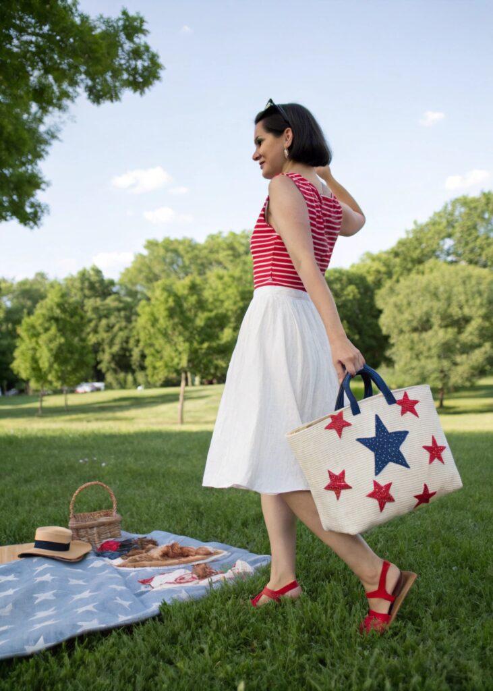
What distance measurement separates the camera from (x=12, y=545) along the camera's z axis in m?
3.69

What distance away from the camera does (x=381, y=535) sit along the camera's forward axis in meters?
3.99

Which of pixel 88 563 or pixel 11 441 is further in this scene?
pixel 11 441

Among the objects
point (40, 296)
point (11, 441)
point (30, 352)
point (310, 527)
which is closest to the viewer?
point (310, 527)

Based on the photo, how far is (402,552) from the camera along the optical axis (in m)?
3.61

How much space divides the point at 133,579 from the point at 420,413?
6.63 feet

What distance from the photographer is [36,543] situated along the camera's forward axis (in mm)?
3562

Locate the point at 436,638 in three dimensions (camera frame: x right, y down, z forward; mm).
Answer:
(780, 1199, 2354)

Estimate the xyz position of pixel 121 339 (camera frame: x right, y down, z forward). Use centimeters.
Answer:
(-1050, -54, 4800)

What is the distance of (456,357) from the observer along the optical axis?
91.5 ft

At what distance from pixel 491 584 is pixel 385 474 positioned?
1335mm

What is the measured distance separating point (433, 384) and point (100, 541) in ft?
84.9

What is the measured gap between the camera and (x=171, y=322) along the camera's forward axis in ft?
73.5

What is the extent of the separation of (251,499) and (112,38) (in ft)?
22.7

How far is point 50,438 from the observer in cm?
1135

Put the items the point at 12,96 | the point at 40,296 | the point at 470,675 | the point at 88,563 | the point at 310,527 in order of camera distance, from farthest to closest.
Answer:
the point at 40,296 → the point at 12,96 → the point at 88,563 → the point at 310,527 → the point at 470,675

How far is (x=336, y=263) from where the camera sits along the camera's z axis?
48.8 meters

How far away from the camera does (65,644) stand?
93.8 inches

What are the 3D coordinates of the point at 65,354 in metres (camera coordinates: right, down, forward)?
(-9.08, 0.46, 28.83)

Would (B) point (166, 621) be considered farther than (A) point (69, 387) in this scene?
No

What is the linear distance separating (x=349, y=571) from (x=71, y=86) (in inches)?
320

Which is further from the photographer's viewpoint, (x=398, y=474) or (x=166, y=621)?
(x=166, y=621)

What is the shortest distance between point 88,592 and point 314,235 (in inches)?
84.6
